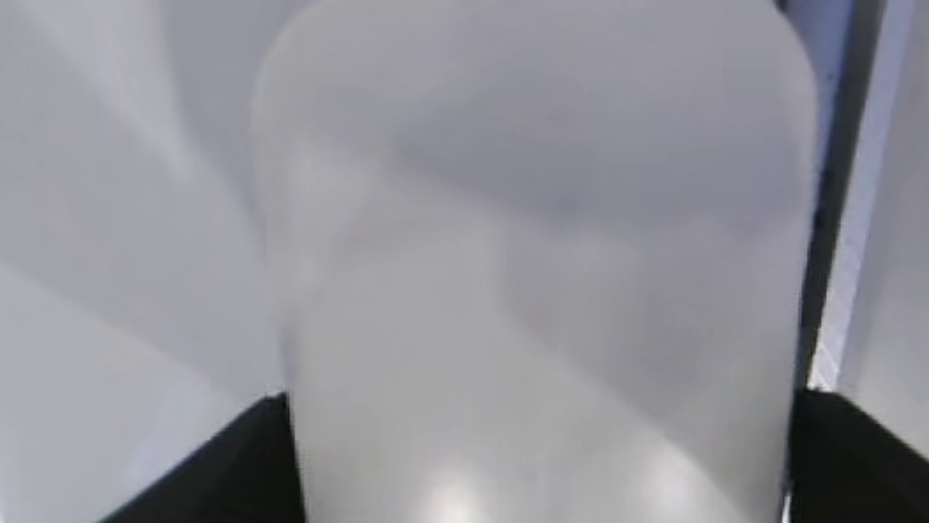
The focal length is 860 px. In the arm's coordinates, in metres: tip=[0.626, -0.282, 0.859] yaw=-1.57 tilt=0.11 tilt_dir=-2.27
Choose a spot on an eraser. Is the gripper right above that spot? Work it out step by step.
Eraser: at (541, 228)
Going straight down, the gripper lands at: (545, 448)
Offset right in the image ≈ -0.001 m
Offset up in the image ≈ 0.035 m
Image right, in the arm's axes = (cos(yaw), sin(yaw)) = (cos(-1.57), sin(-1.57)) = (0.001, -1.000)
Image up, in the arm's axes = (-sin(yaw), cos(yaw)) = (1.000, 0.001)
Move = offset right · image right + offset up · image up = -0.001 · (0.001, -1.000) + 0.035 · (1.000, 0.001) = (0.035, 0.001) m
Goal = tip + move = (0.626, -0.282) + (0.035, 0.001) = (0.661, -0.281) m
Distance to move = √(0.035² + 0.001²) = 0.035 m
Lined up (within 0.02 m)? 0.035 ≥ 0.02, so no
